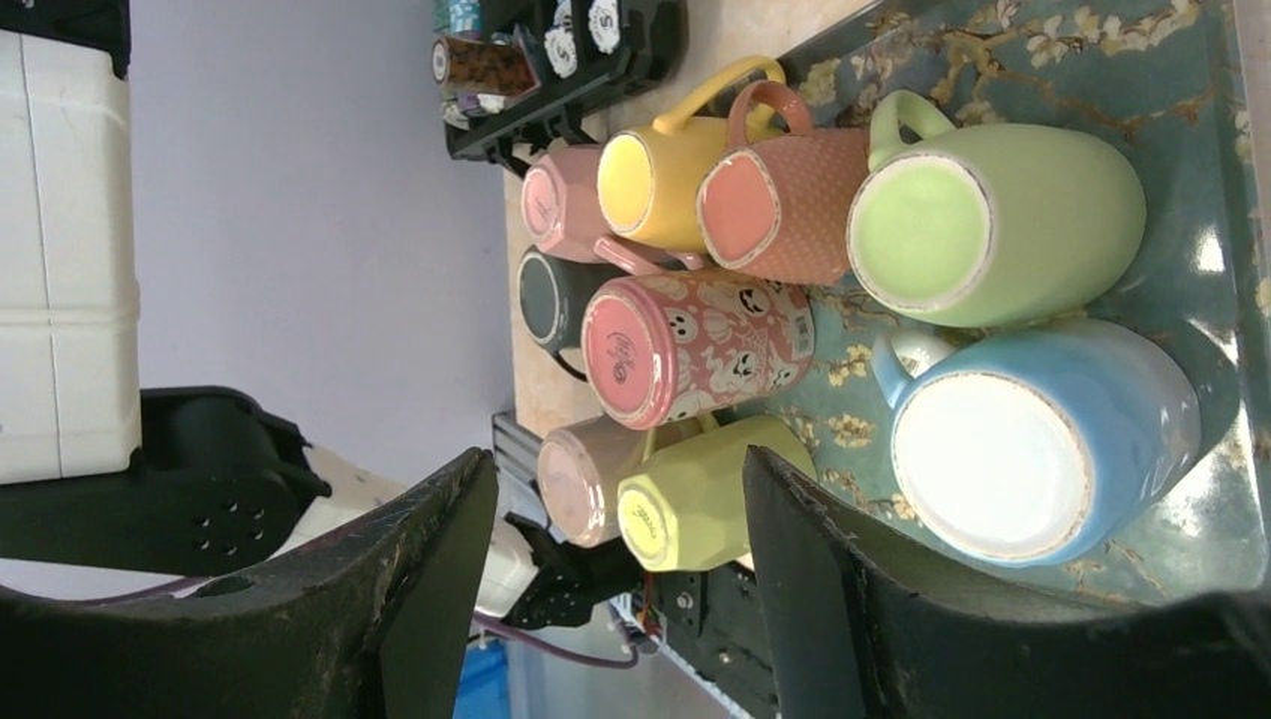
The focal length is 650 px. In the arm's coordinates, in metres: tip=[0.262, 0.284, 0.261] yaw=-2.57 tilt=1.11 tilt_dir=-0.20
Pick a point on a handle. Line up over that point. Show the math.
Handle: pixel (912, 113)
Spot straight below the gripper: (960, 376)
Offset right in the image ≈ -0.062 m
Offset up in the image ≈ 0.107 m
Image right, in the arm's axes = (cos(yaw), sin(yaw)) = (cos(-2.57), sin(-2.57)) = (-0.841, -0.541)
Image up, in the arm's axes = (-sin(yaw), cos(yaw)) = (0.541, -0.841)
Move = offset right × image right + offset up × image up = -0.062 × (-0.841, -0.541) + 0.107 × (0.541, -0.841) = (0.110, -0.056) m
Target = tip + move = (0.262, 0.284) + (0.110, -0.056) = (0.372, 0.228) m
Distance to move = √(0.110² + (-0.056)²) = 0.123 m
Already lined up (within 0.02 m)? 0.123 ≥ 0.02, so no
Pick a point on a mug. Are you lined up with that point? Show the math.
Mug: pixel (998, 210)
Spot straight below the gripper: (960, 376)
Offset right in the image ≈ 0.013 m
Offset up in the image ≈ 0.059 m
Image right, in the arm's axes = (cos(yaw), sin(yaw)) = (cos(-2.57), sin(-2.57)) = (-0.841, -0.541)
Image up, in the arm's axes = (-sin(yaw), cos(yaw)) = (0.541, -0.841)
Move = offset right × image right + offset up × image up = 0.013 × (-0.841, -0.541) + 0.059 × (0.541, -0.841) = (0.021, -0.057) m
Target = tip + move = (0.262, 0.284) + (0.021, -0.057) = (0.283, 0.227) m
Distance to move = √(0.021² + (-0.057)²) = 0.061 m
Lined up (within 0.02 m)? 0.061 ≥ 0.02, so no
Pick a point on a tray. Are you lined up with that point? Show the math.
Tray: pixel (1114, 68)
Spot straight below the gripper: (960, 376)
Offset right in the image ≈ 0.006 m
Offset up in the image ≈ 0.119 m
Image right, in the arm's axes = (cos(yaw), sin(yaw)) = (cos(-2.57), sin(-2.57)) = (-0.841, -0.541)
Image up, in the arm's axes = (-sin(yaw), cos(yaw)) = (0.541, -0.841)
Move = offset right × image right + offset up × image up = 0.006 × (-0.841, -0.541) + 0.119 × (0.541, -0.841) = (0.059, -0.103) m
Target = tip + move = (0.262, 0.284) + (0.059, -0.103) = (0.321, 0.181) m
Distance to move = √(0.059² + (-0.103)²) = 0.119 m
Lined up (within 0.02 m)? 0.119 ≥ 0.02, so no
